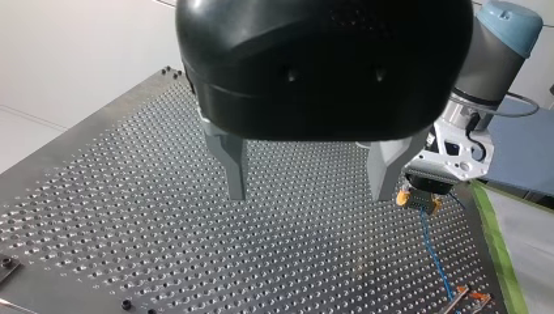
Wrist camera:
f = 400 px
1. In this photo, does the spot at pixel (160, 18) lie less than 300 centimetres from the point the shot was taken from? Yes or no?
Yes
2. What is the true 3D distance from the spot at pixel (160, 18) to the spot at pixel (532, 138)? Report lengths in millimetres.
Going straight from the spot at pixel (160, 18) to the spot at pixel (532, 138) covers 1282 millimetres.
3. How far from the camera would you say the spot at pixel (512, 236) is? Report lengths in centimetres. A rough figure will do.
In this image, the depth of the spot at pixel (512, 236) is roughly 85 centimetres.
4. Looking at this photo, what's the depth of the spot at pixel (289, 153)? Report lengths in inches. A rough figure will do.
The distance between the lens and the spot at pixel (289, 153) is 33 inches.
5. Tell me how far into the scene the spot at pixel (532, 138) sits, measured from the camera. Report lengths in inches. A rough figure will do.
The range from the camera to the spot at pixel (532, 138) is 48 inches.
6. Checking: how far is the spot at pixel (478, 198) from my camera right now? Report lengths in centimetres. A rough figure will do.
In camera coordinates, the spot at pixel (478, 198) has a depth of 94 centimetres.
